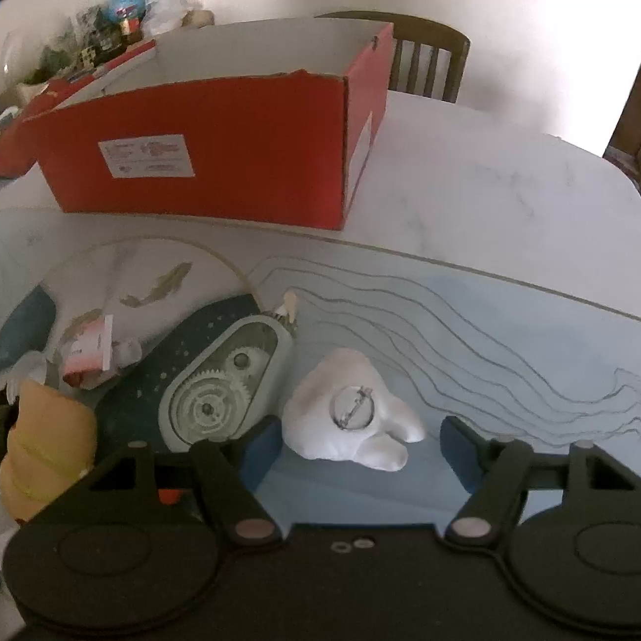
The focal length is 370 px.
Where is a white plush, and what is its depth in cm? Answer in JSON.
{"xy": [310, 432], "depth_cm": 14.2}
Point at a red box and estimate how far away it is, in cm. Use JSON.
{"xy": [250, 121], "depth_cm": 16.7}
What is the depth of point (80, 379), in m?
0.153
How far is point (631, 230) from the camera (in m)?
0.275
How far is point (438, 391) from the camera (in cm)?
17.9
